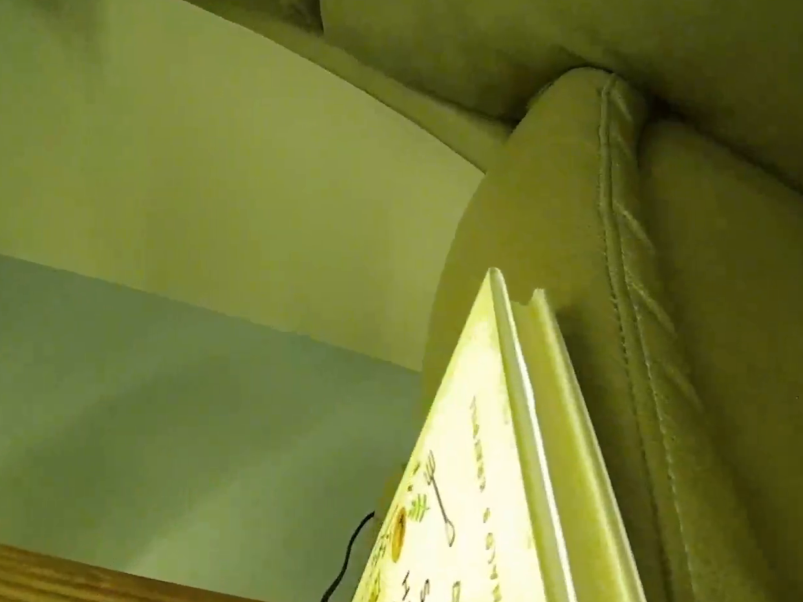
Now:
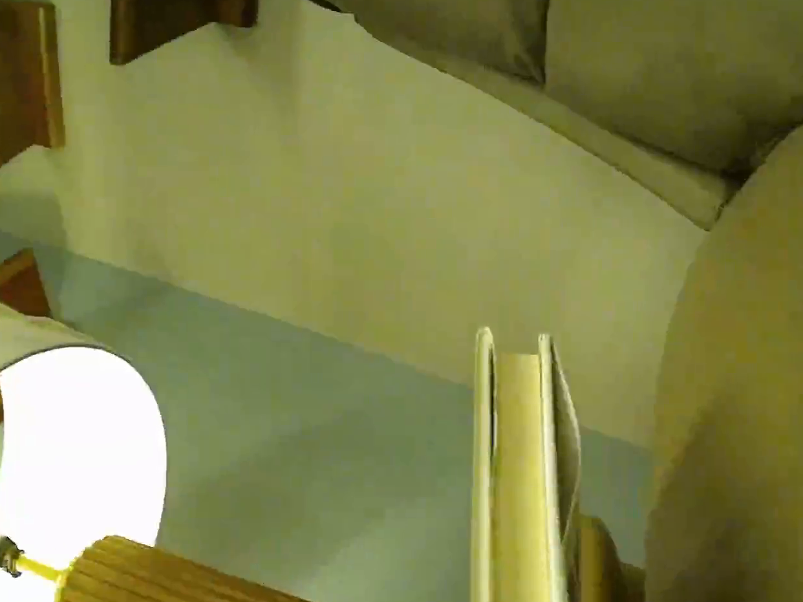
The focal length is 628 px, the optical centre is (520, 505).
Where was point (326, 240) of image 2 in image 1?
[137, 190]
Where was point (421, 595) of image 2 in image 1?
[258, 554]
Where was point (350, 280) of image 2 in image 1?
[165, 232]
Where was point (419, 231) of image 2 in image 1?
[234, 176]
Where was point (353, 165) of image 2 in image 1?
[160, 112]
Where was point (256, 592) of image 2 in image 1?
[75, 570]
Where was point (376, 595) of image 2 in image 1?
[218, 561]
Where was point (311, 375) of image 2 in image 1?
[131, 334]
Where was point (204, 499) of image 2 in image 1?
[26, 477]
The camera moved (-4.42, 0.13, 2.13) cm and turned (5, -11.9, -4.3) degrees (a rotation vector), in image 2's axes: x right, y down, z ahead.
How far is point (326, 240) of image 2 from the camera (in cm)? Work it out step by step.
Same point in image 1: (137, 190)
Lens distortion: too large to triangulate
Estimated depth ≈ 118.2 cm
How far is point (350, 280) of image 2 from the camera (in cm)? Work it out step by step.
Same point in image 1: (165, 232)
Lens distortion: too large to triangulate
Estimated depth ≈ 124.0 cm
